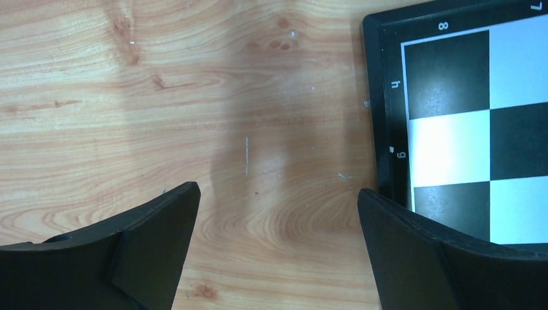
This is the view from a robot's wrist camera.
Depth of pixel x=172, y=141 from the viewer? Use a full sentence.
Measured from the camera, pixel x=172, y=141 is 16.8 cm away.
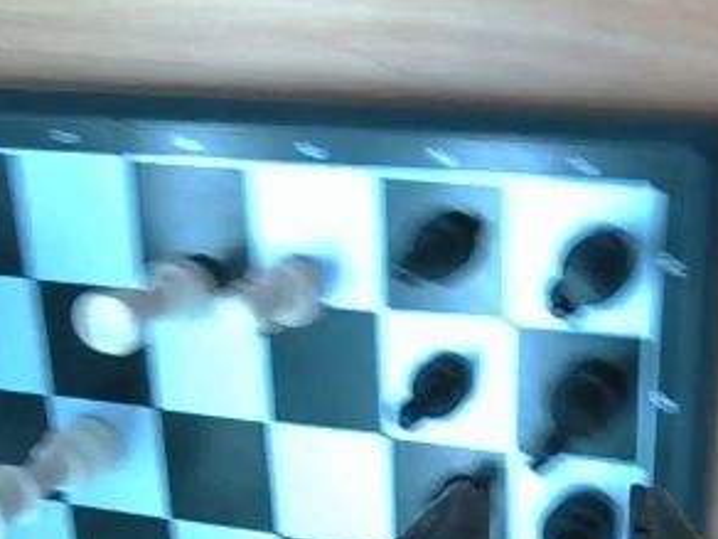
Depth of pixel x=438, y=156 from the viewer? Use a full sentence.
Measured from the camera, pixel x=438, y=156 is 23.6 cm away.
